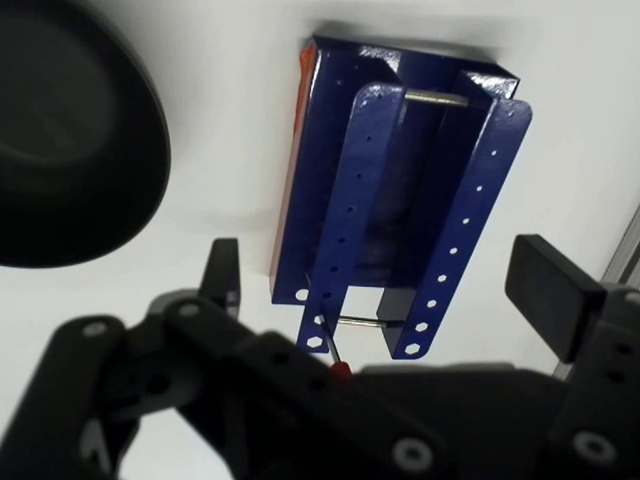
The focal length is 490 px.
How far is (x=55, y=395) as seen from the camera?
0.275 ft

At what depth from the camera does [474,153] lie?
1.023 ft

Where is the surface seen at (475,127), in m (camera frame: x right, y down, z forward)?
(0.097, -0.071, 0.311)

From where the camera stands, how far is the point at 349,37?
33.5cm

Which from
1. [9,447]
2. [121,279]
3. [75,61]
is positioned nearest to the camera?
[9,447]

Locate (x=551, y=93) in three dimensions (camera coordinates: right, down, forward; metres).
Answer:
(0.176, -0.112, 0.379)

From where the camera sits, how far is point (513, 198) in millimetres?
422

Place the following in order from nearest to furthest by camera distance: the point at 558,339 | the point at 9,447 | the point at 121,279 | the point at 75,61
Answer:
the point at 9,447
the point at 558,339
the point at 75,61
the point at 121,279

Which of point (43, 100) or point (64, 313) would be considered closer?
point (43, 100)

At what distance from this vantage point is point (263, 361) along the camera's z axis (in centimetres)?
8.7

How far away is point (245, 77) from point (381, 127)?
108 mm

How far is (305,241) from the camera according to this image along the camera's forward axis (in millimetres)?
352

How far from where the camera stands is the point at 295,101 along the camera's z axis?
0.349 metres

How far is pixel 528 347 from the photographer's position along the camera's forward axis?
531mm

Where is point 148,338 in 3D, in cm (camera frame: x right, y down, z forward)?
(-3.9, 2.2, 11.0)

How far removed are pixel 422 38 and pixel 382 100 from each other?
9.4 centimetres

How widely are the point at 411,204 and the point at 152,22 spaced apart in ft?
0.731

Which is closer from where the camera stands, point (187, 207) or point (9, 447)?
point (9, 447)

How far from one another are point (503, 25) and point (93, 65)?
27.6 centimetres

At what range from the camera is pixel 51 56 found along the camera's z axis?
297 millimetres

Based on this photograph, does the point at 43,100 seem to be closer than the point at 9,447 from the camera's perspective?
No

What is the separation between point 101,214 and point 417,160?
0.738 ft

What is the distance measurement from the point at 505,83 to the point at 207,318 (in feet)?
0.900
